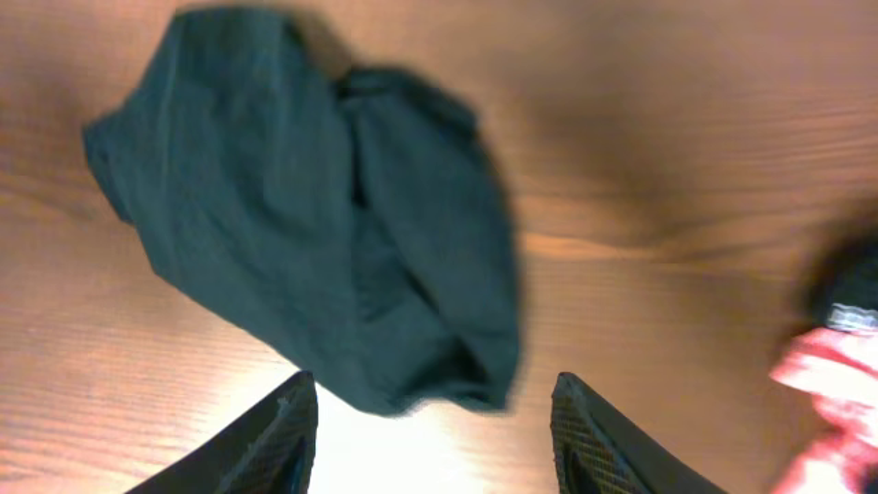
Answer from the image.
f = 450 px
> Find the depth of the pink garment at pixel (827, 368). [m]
0.298
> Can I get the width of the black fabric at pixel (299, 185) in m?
0.221
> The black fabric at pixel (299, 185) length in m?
0.322
